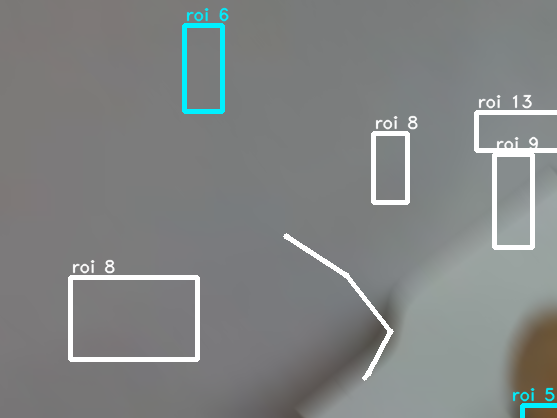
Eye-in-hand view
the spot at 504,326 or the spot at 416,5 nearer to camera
The spot at 416,5.

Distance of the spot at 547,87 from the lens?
48.2 centimetres.

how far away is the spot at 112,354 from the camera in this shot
31.9 centimetres.

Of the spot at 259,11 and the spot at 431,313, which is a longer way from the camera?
The spot at 431,313.

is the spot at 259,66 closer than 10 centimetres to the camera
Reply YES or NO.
NO.

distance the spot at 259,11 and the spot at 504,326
24.6 centimetres.

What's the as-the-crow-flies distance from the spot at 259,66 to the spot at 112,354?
13.5 centimetres.

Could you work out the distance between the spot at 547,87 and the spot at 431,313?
16.4 centimetres.

